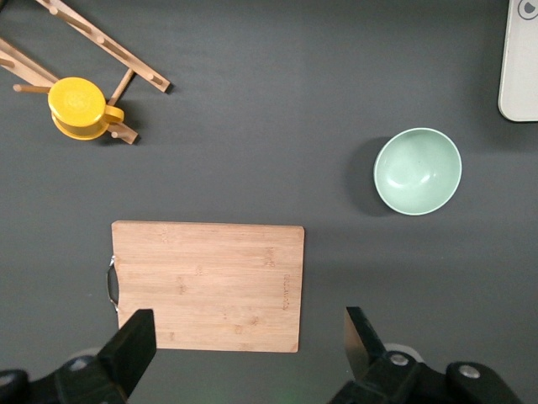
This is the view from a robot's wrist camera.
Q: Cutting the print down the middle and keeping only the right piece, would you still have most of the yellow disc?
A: No.
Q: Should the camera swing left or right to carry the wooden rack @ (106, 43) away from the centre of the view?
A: Right.
